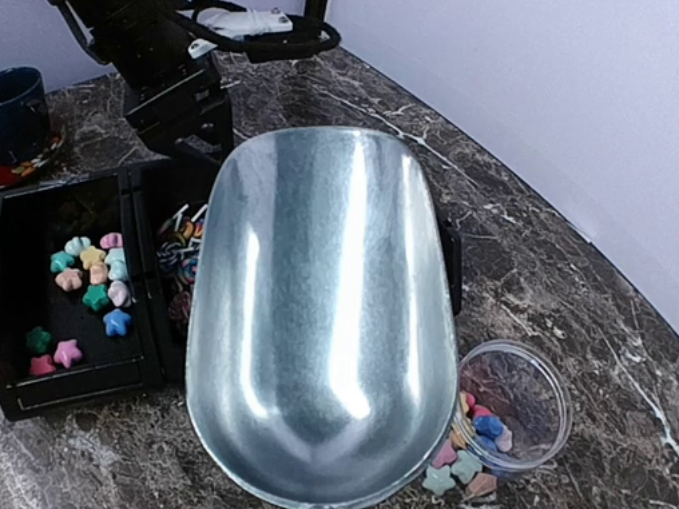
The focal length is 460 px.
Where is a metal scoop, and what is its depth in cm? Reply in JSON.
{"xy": [321, 357], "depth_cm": 11.0}
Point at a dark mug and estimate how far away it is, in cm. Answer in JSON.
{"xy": [6, 103], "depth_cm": 36.2}
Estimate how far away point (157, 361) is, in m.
0.29
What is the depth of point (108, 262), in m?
0.37
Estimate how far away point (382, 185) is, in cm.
12.3
